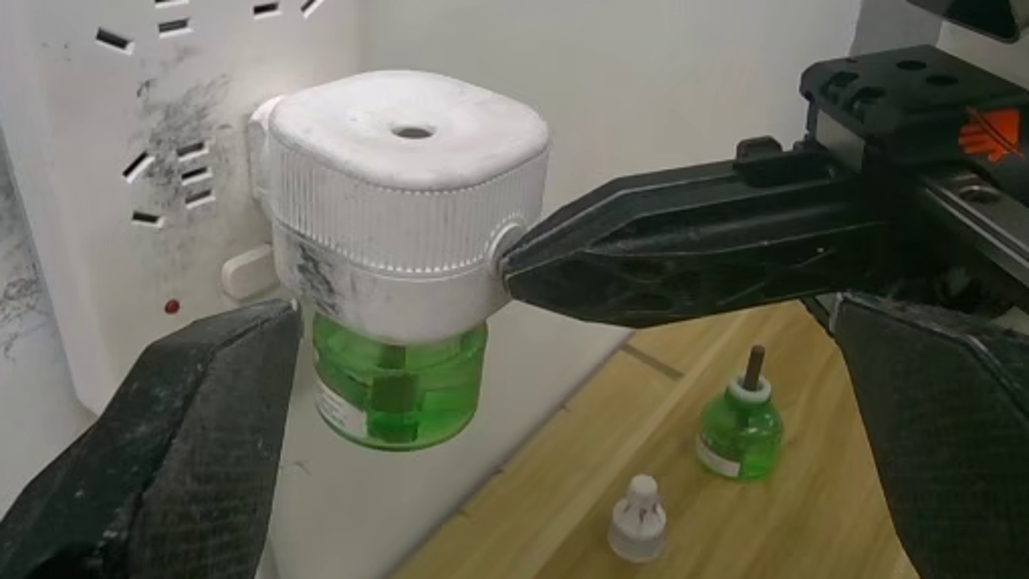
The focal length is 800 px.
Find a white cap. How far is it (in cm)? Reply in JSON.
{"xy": [638, 523], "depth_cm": 37.4}
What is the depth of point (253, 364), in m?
0.086
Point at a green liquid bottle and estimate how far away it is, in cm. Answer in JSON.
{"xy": [388, 396], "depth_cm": 17.4}
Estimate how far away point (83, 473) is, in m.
0.064
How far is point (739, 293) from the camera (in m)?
0.150
